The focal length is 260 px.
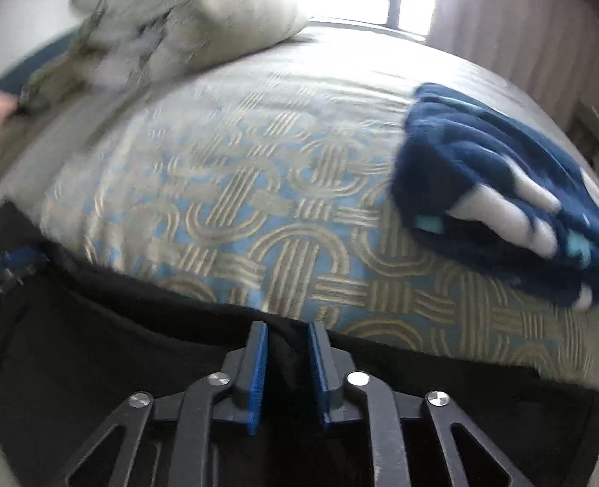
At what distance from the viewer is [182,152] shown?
249 mm

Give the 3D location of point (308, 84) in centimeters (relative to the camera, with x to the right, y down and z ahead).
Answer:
(1.5, -24.6, 35.6)

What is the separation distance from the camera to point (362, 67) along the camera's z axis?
1.431 ft

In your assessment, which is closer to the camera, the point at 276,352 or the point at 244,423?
the point at 244,423

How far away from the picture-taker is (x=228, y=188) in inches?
8.26

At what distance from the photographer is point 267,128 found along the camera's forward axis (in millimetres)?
267

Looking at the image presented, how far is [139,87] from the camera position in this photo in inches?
16.15

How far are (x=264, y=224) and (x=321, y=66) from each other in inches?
16.12

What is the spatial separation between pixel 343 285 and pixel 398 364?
0.06 meters

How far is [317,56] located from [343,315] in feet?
1.89

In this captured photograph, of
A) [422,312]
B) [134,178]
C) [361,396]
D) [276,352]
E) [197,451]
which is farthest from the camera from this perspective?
[134,178]

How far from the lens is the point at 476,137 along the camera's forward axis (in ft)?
0.47

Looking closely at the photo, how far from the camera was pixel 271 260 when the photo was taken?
167 millimetres

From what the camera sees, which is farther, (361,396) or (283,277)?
(283,277)

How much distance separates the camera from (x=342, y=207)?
19.3 cm

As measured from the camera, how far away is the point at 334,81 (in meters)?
0.37

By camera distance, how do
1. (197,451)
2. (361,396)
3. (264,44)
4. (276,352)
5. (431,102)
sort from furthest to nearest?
1. (264,44)
2. (431,102)
3. (276,352)
4. (361,396)
5. (197,451)

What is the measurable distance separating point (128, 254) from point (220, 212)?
8.1 cm

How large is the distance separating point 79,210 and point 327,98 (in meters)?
0.34

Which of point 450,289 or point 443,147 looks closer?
point 443,147

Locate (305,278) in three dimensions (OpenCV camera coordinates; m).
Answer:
(0.004, 0.021, 0.159)

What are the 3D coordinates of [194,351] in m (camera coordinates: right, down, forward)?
(-0.054, 0.055, 0.121)
